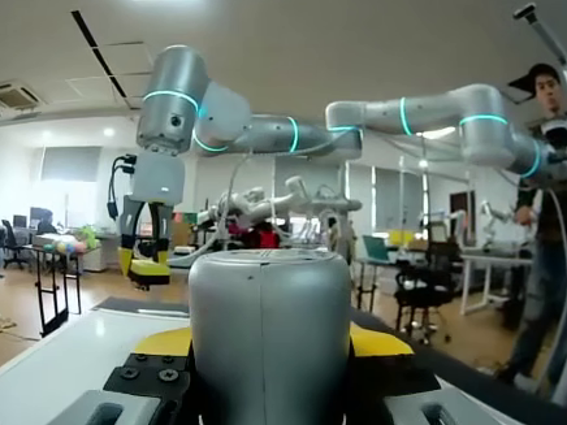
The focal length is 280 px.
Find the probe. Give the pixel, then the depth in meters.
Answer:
(271, 385), 0.067 meters

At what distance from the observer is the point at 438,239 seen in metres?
3.375

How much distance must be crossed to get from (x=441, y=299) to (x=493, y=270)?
2.204 metres

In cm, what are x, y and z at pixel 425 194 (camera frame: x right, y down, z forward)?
(274.2, -34.9, 480.1)

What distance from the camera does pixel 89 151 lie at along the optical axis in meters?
3.955

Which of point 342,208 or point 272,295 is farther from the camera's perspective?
point 342,208

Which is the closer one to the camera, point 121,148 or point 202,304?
point 202,304

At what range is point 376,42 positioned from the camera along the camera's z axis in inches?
81.15

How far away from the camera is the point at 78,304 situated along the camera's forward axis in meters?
2.012

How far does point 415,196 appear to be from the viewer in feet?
15.673

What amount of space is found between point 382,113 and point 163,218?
56.4 cm

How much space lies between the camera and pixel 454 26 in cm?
158.7

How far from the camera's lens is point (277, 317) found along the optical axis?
6.8 centimetres

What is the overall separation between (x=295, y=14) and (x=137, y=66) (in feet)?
5.848

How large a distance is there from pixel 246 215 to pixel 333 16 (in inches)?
68.07

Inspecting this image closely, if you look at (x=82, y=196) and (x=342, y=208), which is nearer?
(x=342, y=208)

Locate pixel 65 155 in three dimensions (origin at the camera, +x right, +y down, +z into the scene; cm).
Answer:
(-395.3, -104.7, 377.8)

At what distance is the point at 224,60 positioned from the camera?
2477 mm
